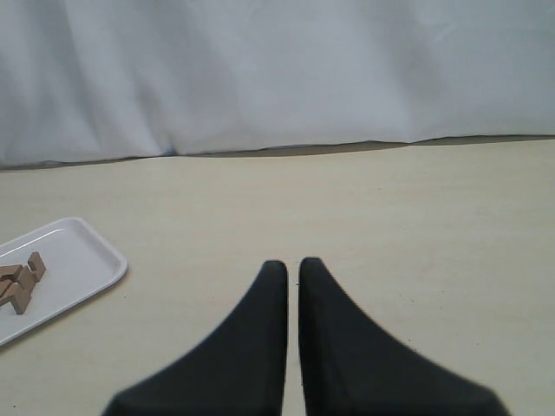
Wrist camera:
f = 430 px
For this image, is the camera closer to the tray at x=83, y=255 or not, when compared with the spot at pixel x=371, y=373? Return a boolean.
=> False
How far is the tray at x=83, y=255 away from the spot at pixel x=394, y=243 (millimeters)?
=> Looks like 369 millimeters.
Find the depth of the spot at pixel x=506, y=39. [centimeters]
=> 59.8 centimeters or so.
